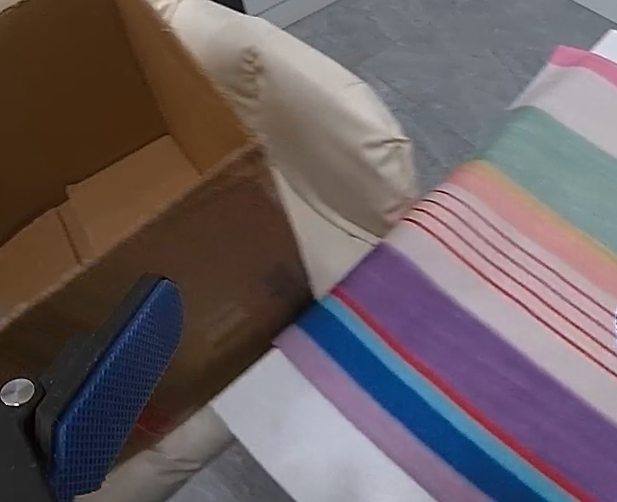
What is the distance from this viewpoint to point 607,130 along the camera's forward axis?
1.304ft

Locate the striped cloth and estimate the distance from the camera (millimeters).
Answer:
(480,362), 329 millimeters

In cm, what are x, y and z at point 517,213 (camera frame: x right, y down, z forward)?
(15.9, -2.5, 37.6)

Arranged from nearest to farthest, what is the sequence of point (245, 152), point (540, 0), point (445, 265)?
point (245, 152) → point (445, 265) → point (540, 0)

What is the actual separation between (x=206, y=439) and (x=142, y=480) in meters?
0.067

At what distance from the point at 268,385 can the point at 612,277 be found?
0.253 meters

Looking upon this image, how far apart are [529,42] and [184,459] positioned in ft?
3.798

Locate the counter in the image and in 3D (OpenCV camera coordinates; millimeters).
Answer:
(361, 481), at (27, 147, 308)

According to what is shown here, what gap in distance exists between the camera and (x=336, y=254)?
0.448 metres

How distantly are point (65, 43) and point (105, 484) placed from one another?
363 mm

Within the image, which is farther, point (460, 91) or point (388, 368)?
point (460, 91)

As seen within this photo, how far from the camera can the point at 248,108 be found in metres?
0.474

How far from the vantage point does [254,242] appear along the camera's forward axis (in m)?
0.285

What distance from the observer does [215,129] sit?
32.2 cm

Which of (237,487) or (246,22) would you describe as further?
(237,487)

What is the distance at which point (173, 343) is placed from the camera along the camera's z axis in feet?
0.374

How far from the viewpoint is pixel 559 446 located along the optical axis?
0.289 meters

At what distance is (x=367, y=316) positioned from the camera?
361 mm

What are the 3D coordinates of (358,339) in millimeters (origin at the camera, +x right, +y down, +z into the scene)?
(32, 61, 353)
